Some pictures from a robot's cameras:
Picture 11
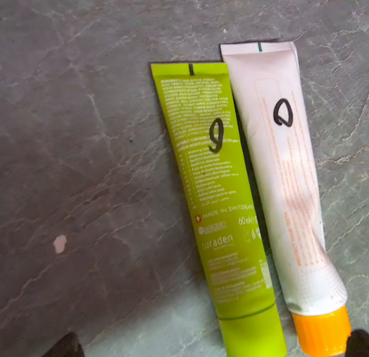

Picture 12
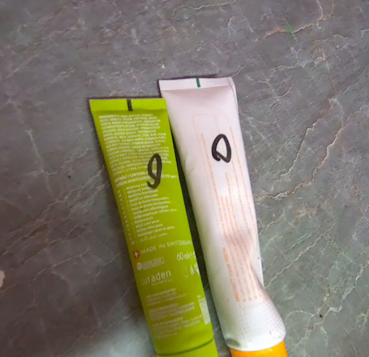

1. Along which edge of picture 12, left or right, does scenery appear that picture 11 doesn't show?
Right
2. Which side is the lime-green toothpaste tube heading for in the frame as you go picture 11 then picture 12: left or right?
Left
